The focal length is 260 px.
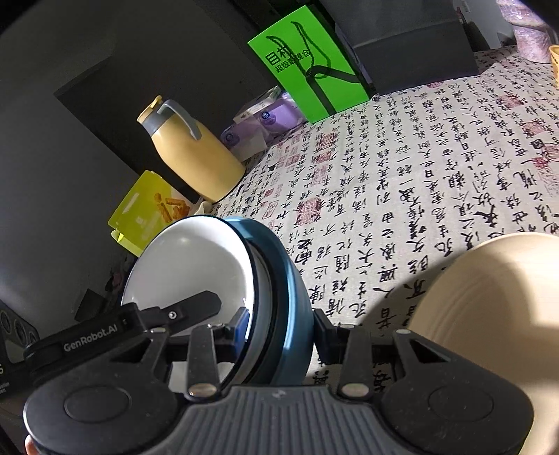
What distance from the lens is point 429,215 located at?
263mm

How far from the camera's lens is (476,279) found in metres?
0.168

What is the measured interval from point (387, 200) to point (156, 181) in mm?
590

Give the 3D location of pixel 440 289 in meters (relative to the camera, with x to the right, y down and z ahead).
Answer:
(0.125, 0.029, 0.175)

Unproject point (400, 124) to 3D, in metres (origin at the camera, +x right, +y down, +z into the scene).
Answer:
(0.218, -0.235, 0.396)

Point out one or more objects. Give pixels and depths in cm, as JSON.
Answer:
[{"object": "beige bowl", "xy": [489, 314], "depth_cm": 15.6}]

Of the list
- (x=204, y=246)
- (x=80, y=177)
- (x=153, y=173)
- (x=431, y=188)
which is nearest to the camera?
(x=204, y=246)

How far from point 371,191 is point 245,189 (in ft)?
1.160

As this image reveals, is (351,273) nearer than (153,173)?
Yes

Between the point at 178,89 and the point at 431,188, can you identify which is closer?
the point at 431,188

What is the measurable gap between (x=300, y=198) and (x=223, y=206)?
0.883ft

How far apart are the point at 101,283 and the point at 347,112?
258.2cm

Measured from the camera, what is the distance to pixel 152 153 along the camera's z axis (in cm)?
268.9

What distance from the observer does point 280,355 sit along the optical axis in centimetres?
10.9

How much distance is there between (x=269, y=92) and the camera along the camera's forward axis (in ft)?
2.052

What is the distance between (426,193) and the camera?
0.283m

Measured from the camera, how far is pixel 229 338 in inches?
3.84

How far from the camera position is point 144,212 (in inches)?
22.88
